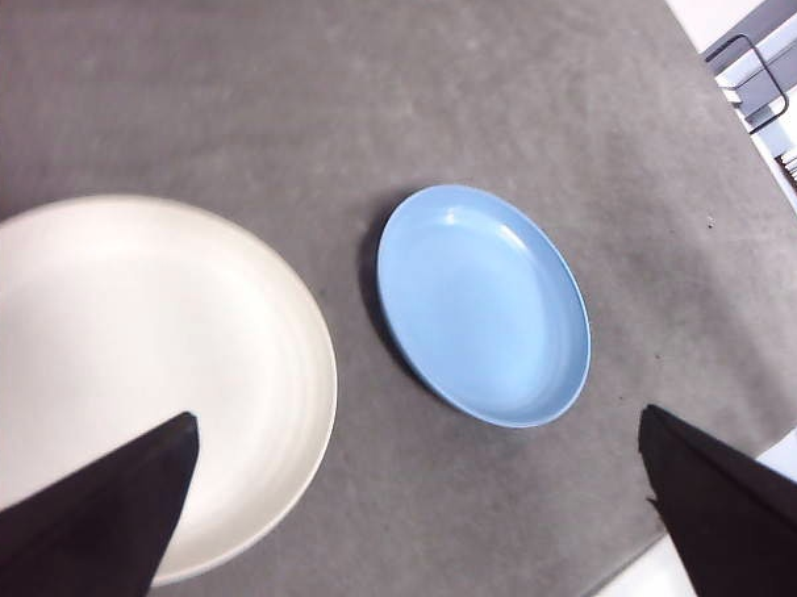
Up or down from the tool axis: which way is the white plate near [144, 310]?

Down.

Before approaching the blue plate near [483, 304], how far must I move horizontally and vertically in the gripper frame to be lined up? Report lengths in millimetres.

48 mm right; 112 mm down.

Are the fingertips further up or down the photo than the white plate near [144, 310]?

Down.

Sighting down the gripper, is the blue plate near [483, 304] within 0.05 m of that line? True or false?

False.

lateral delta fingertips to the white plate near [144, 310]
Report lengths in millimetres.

158 mm left.

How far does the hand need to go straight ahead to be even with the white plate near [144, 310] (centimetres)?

20.7 cm.

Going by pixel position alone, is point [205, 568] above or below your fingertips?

Below.

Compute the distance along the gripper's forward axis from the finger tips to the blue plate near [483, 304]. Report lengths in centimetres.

33.4 cm.

